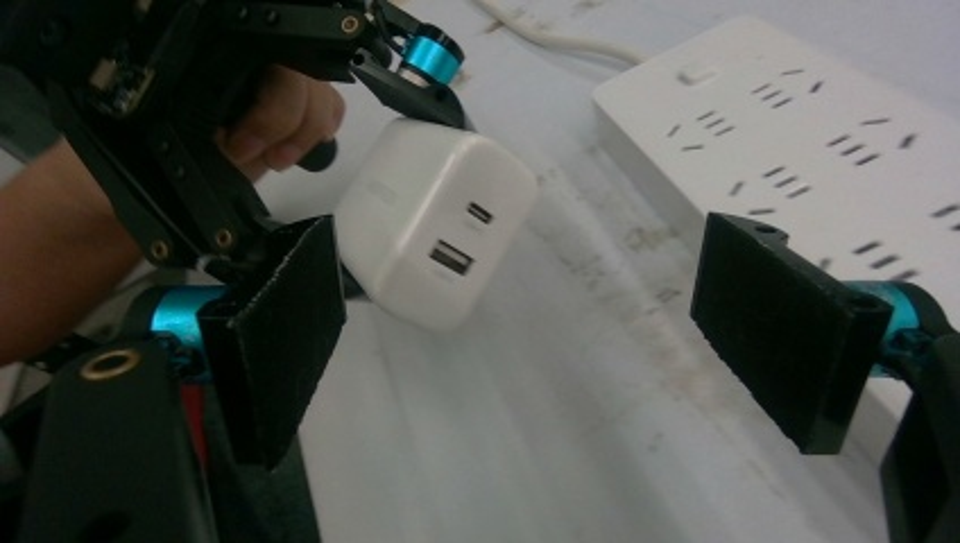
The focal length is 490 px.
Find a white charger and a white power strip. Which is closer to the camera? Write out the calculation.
White charger: at (435, 207), depth ≈ 12.1 cm
White power strip: at (750, 130), depth ≈ 19.2 cm
Compare the depths: 12.1 < 19.2
Closer: white charger
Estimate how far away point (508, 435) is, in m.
0.18
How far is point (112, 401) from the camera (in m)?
0.06
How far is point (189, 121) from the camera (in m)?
0.16
